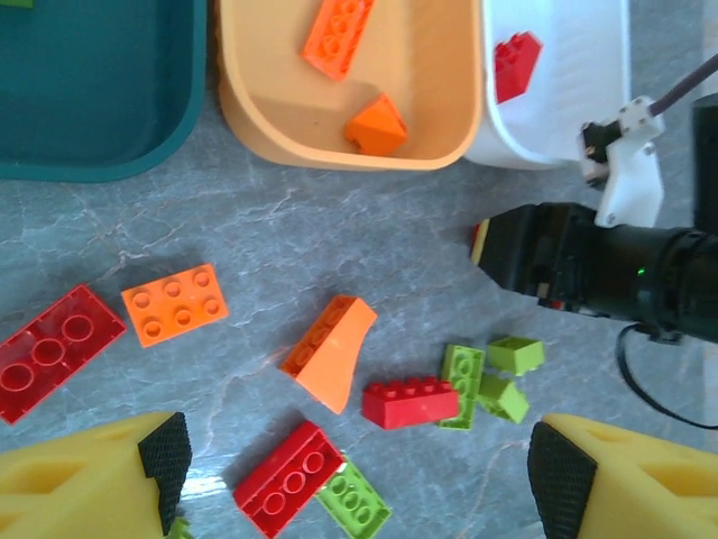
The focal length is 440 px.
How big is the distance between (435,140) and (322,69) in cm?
8.8

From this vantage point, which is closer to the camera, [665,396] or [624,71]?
[624,71]

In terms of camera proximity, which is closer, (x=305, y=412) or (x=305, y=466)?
(x=305, y=466)

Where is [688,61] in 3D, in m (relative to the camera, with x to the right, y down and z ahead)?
(0.415, -0.259, 0.543)

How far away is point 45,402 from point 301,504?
152mm

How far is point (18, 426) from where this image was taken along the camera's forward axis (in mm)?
219

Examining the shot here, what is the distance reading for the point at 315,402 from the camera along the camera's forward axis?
29.7 centimetres

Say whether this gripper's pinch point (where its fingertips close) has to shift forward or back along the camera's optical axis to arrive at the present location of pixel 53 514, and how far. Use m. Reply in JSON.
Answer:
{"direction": "back", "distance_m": 0.039}

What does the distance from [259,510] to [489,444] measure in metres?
0.207

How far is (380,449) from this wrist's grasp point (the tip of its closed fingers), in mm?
249

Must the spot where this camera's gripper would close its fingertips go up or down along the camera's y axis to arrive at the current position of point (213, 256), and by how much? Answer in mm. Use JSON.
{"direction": "up", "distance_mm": 43}

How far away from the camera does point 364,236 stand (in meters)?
0.316

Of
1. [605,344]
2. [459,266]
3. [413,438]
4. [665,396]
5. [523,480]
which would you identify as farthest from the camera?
[665,396]

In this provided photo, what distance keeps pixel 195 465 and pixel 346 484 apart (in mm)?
99

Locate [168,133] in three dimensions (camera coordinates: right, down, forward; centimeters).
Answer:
(-8.6, -6.4, 20.5)

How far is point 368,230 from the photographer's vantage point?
1.042ft

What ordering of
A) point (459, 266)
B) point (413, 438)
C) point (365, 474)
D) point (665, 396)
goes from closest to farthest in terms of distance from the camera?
point (365, 474), point (413, 438), point (459, 266), point (665, 396)

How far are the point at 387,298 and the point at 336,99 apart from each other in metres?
0.144

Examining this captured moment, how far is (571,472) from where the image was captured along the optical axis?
7.7 centimetres

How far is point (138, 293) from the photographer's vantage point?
0.225 m

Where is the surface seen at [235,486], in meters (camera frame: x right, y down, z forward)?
(-0.073, 0.133, 0.271)

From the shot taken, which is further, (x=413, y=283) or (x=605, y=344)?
(x=605, y=344)

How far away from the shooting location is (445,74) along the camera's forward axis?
301mm

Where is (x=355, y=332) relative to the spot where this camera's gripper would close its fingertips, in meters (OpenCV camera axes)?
(0.000, 0.004, 0.182)

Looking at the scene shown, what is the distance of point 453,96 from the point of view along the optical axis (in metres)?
0.295

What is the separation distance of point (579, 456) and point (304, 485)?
23.3 cm

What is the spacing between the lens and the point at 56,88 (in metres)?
0.224
